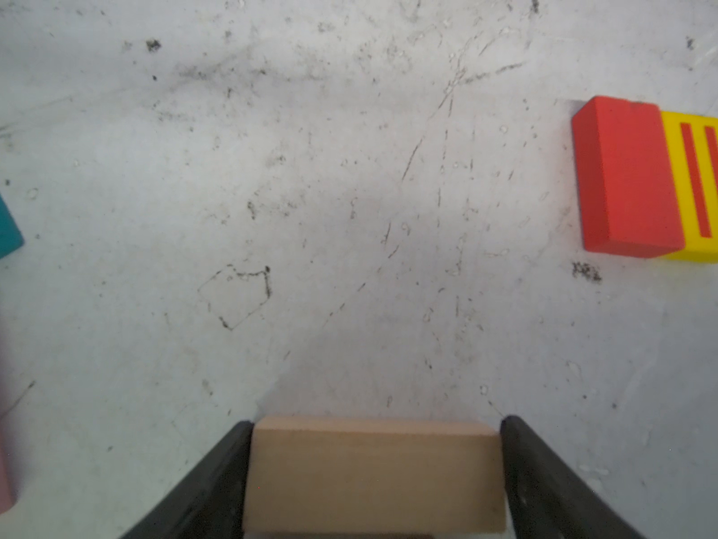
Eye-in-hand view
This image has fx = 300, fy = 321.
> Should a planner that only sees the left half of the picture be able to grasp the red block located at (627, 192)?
no
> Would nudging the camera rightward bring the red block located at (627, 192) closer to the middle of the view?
yes
